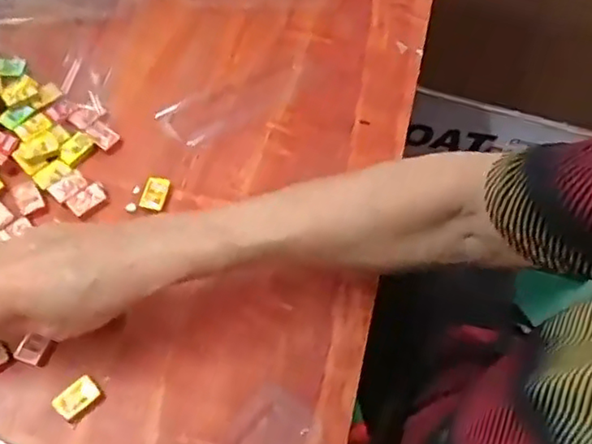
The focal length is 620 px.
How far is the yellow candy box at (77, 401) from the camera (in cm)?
38.5
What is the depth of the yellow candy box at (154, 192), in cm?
45.4
